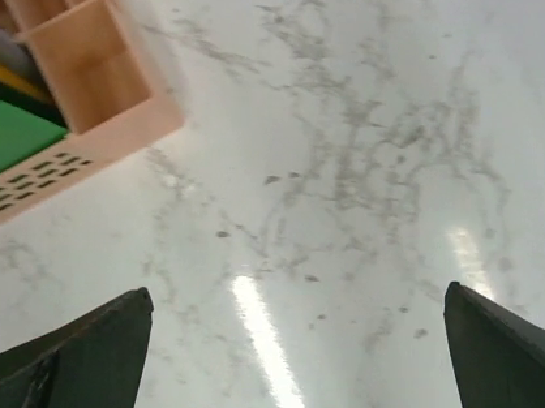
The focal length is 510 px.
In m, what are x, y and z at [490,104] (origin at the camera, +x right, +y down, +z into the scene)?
(0.187, -0.085, 0.433)

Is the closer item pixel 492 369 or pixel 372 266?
pixel 492 369

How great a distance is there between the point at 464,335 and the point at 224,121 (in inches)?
13.82

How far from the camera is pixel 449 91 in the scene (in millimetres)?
436

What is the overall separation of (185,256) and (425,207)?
0.690 feet

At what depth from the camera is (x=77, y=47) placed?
41.5 cm

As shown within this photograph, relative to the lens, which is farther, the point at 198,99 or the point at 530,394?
the point at 198,99

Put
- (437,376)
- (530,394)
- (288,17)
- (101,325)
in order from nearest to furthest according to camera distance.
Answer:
(530,394), (101,325), (437,376), (288,17)

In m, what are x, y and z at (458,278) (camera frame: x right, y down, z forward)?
(0.159, 0.064, 0.427)

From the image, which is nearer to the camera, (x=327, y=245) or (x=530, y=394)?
(x=530, y=394)

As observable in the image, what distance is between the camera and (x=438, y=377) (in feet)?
1.386

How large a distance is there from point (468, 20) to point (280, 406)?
370 millimetres

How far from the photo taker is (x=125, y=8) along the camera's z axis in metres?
0.461

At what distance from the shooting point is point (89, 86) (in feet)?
1.489

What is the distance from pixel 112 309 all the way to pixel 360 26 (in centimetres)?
38.6

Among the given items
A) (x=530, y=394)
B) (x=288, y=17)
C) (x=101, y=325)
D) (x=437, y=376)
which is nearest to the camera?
(x=530, y=394)

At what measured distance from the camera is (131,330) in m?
0.132

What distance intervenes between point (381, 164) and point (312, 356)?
175 millimetres

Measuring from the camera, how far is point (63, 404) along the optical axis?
0.095 metres

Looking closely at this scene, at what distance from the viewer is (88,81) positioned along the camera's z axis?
454mm

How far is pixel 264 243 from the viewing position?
1.445 ft

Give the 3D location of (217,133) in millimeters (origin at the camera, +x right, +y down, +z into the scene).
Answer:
(-47, -60, 449)

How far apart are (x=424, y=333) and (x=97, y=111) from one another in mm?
338
